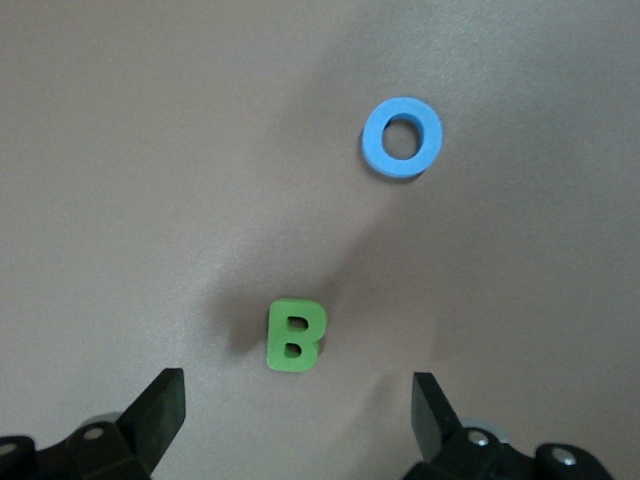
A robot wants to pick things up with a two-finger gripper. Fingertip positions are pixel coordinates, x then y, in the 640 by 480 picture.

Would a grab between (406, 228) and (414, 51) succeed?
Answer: Yes

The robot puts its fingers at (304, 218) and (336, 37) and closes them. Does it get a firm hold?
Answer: No

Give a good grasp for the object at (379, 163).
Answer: [[349, 102], [450, 179]]

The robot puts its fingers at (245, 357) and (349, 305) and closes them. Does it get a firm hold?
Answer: Yes

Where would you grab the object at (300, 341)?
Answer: [[247, 328], [350, 335]]

